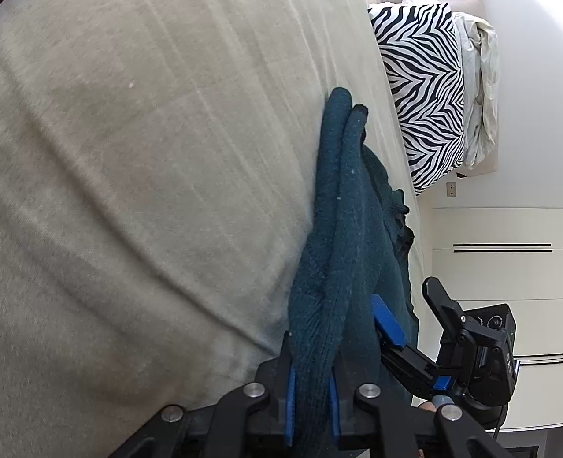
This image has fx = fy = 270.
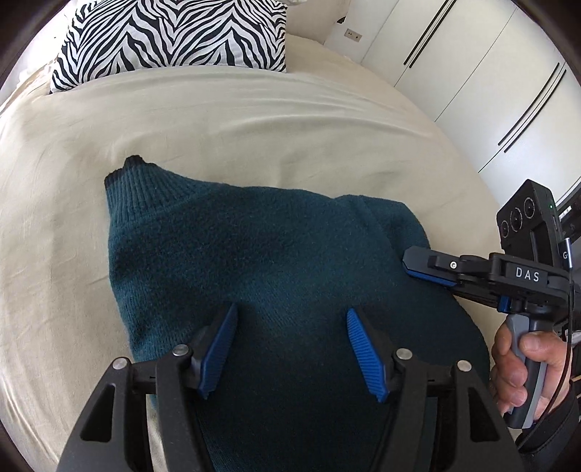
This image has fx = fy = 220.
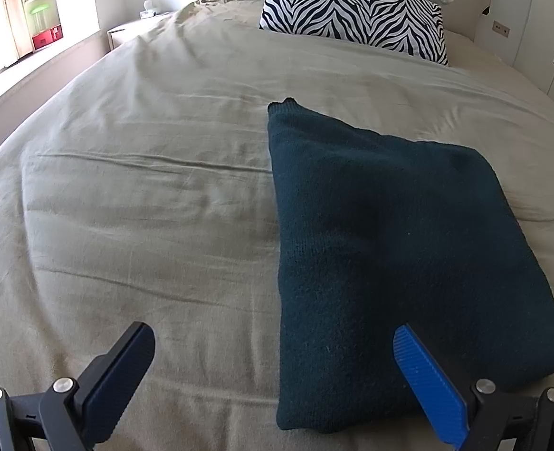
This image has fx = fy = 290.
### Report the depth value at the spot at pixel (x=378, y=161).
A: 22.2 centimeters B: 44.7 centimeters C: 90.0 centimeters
A

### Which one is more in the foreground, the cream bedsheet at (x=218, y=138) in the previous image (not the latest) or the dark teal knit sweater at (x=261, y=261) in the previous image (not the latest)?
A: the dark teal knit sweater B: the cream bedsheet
A

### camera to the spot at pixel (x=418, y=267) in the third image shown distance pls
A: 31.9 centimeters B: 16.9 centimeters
B

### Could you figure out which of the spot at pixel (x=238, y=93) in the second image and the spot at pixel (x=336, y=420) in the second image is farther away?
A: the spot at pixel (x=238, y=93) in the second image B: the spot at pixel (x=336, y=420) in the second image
A

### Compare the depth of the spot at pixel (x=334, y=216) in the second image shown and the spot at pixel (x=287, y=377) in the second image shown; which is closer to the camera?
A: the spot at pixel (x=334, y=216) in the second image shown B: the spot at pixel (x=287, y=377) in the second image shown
B

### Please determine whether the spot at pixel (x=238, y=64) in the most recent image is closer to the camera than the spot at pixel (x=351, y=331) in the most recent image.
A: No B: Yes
A

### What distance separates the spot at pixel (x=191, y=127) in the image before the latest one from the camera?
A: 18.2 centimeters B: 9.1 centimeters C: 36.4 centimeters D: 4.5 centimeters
A

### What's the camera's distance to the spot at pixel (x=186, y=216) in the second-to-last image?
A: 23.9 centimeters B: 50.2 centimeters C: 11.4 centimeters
C

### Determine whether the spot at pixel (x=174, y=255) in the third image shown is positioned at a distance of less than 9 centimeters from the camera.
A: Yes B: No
B

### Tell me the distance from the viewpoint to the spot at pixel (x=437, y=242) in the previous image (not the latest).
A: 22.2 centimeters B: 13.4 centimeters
A

